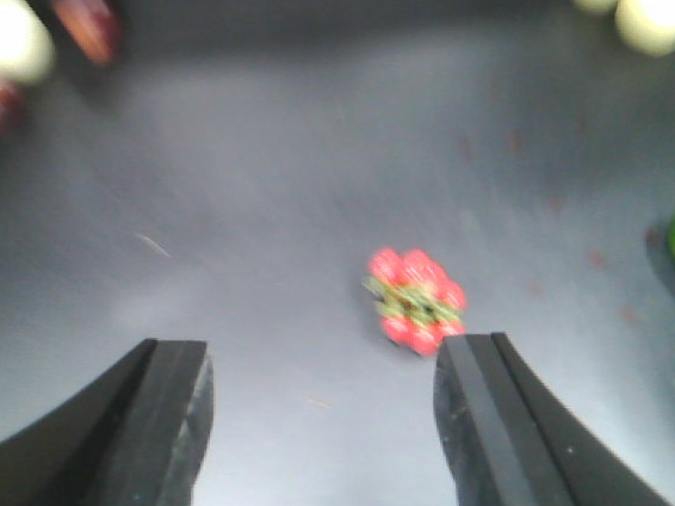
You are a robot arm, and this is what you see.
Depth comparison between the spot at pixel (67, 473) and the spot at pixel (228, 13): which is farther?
The spot at pixel (228, 13)
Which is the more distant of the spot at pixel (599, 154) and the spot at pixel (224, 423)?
The spot at pixel (599, 154)
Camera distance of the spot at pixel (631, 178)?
506 mm
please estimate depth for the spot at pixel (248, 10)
593 mm
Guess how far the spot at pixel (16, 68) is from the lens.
536 mm
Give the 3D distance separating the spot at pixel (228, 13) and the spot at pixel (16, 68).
208 mm
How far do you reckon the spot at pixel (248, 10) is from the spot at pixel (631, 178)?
398 mm
